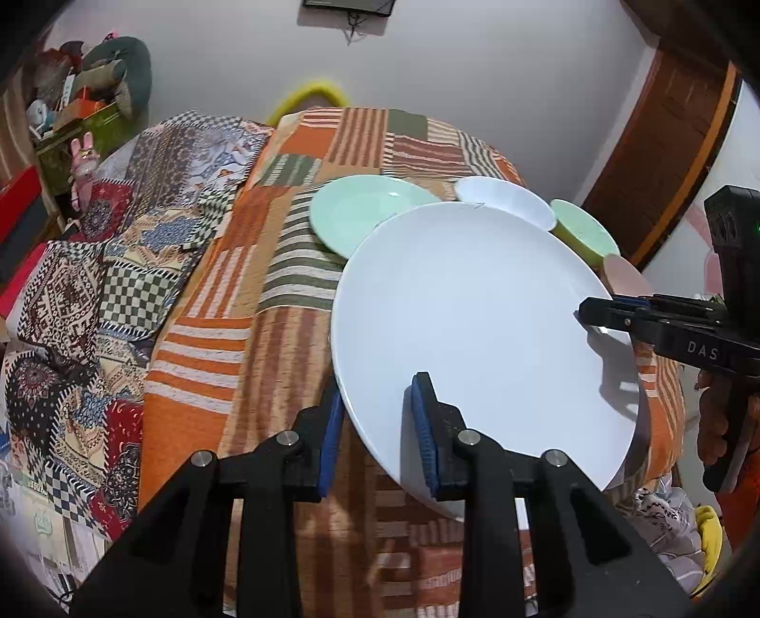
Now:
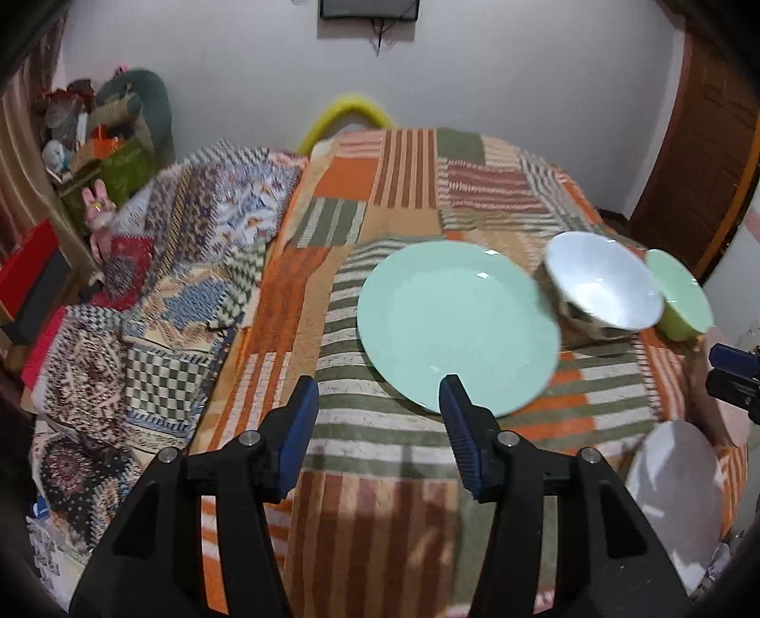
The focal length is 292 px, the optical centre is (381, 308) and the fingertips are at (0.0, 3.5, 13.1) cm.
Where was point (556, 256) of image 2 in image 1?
[466, 189]
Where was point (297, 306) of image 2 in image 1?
[262, 217]
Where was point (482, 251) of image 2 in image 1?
[409, 184]
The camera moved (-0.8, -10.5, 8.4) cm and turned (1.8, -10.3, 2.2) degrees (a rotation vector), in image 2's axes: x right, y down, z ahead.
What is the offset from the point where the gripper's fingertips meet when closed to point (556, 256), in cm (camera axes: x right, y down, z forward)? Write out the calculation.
Same point in image 1: (466, 189)
Lens distortion: too large to triangulate
Estimated depth ~ 26.8 cm
Right of the camera ~ 18.8 cm
Down from the camera ~ -5.4 cm
Offset = (right, down, depth) - fingertips = (18.8, -5.4, 26.8) - (0.0, 3.5, 13.1) = (18.8, -8.9, 13.7) cm
Would the fingertips close on that exact spot? no
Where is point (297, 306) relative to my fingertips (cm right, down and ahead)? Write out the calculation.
Same point in image 1: (262, 217)
Lens distortion: too large to triangulate
Estimated depth ~ 30.8 cm
Right of the camera ~ -9.1 cm
Down from the camera ~ -0.2 cm
Offset = (right, down, depth) - fingertips = (-9.1, -0.2, 30.8) - (0.0, 3.5, 13.1) = (-9.1, -3.7, 17.7) cm
Would the fingertips close on that exact spot? no
